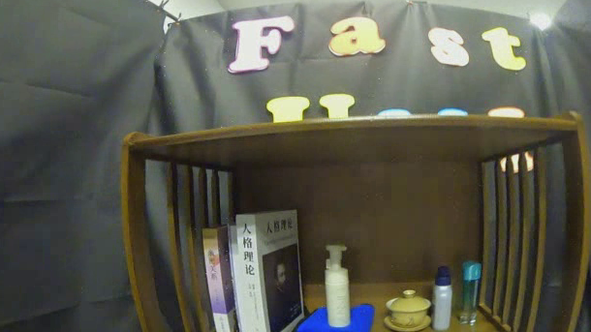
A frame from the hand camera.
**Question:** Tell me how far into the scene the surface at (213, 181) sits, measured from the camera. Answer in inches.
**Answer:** ~24.0 inches

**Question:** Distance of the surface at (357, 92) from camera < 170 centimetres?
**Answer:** Yep

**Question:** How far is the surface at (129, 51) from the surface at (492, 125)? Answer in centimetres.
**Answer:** ~137.6 centimetres

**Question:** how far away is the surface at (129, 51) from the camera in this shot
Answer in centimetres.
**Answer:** ~115.2 centimetres

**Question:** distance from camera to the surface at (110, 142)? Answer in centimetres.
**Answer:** ~99.9 centimetres

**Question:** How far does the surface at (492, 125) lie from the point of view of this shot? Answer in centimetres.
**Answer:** ~28.4 centimetres

